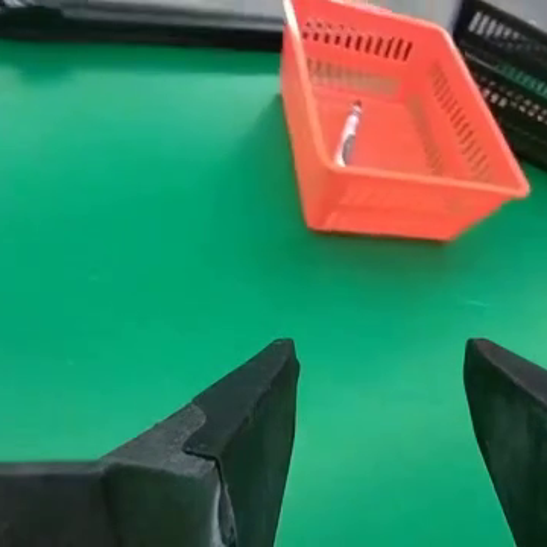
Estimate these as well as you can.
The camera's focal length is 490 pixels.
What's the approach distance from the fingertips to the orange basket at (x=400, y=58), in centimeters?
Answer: 26.3 centimeters
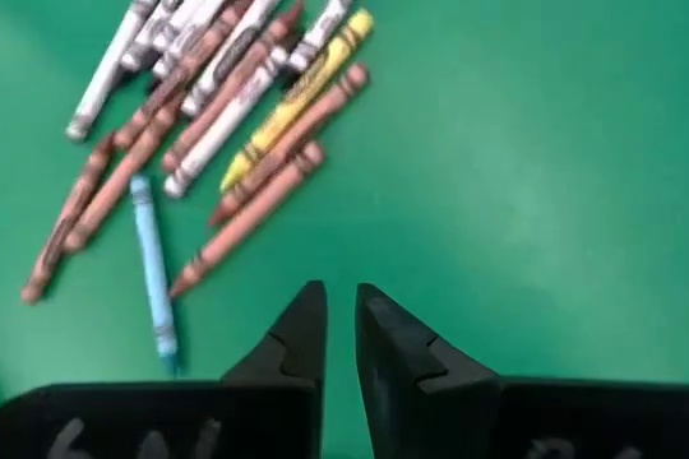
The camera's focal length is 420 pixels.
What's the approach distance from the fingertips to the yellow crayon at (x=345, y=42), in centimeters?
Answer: 8.7 centimeters
